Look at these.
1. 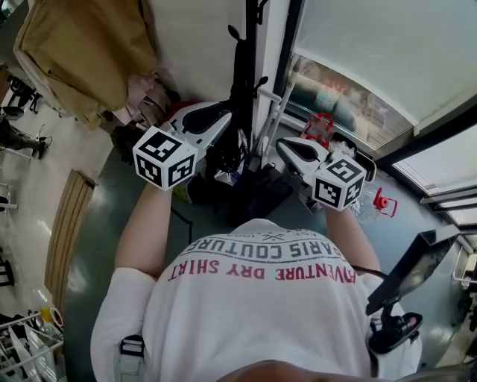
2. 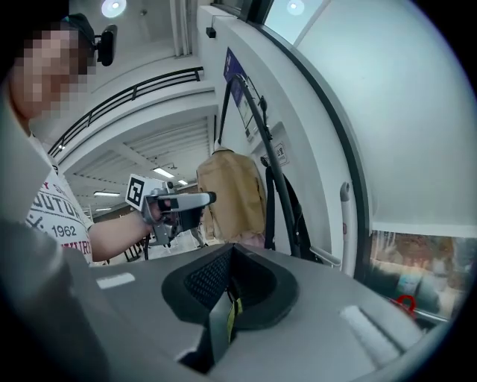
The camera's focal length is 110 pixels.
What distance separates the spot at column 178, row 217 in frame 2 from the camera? 25 centimeters from the camera.
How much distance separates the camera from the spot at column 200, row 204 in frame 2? Roughly 21 centimeters from the viewpoint.
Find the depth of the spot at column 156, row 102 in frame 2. Its depth is about 127 centimeters.
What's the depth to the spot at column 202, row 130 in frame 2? The spot at column 202, row 130 in frame 2 sits about 252 centimeters away.
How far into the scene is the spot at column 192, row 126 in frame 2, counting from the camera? 225 centimeters from the camera.
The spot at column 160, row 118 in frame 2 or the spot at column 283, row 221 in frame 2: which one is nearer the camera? Going with the spot at column 283, row 221 in frame 2.
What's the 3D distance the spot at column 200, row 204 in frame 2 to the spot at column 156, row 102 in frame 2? About 212 centimeters.
